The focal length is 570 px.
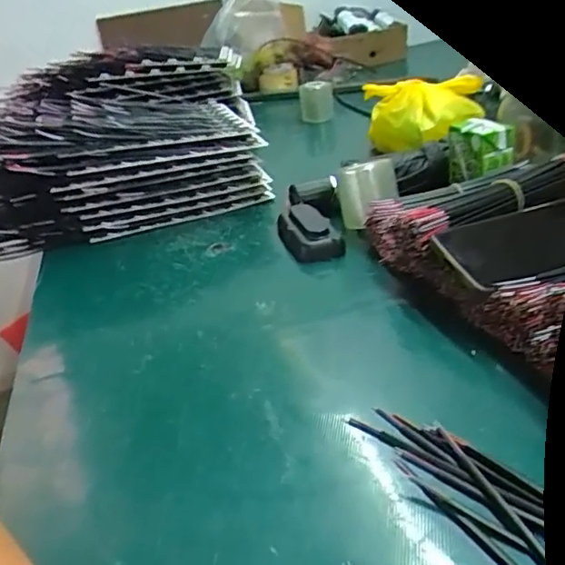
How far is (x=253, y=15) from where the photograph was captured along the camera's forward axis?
3.837 ft

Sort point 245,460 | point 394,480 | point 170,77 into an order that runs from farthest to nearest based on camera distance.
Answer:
point 170,77, point 245,460, point 394,480

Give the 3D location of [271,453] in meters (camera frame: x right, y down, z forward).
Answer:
(-0.007, 0.108, 0.362)

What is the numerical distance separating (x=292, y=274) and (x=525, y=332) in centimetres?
26.0

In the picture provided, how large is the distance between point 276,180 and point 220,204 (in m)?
0.47

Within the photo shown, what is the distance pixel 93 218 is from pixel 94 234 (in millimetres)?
20

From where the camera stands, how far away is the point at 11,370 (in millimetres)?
1617

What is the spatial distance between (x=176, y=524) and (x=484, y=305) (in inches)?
10.37

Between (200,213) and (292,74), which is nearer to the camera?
(200,213)

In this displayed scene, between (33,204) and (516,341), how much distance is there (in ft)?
1.80

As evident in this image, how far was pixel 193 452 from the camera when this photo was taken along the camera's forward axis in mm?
368

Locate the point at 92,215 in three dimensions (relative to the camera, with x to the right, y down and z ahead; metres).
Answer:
(-0.228, -0.080, 0.688)

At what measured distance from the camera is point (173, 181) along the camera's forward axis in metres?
0.69

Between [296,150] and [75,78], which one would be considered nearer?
[75,78]

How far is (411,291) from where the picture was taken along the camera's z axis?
535 mm

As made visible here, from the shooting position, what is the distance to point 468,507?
0.996 ft

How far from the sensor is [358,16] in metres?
1.16

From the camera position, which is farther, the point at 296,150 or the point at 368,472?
the point at 296,150

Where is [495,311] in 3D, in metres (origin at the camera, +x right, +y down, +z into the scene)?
(0.155, 0.021, 0.418)

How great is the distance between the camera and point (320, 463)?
0.35 metres

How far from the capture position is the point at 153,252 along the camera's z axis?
2.103 ft

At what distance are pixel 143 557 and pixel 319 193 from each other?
454 millimetres

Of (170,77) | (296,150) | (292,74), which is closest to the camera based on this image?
(170,77)
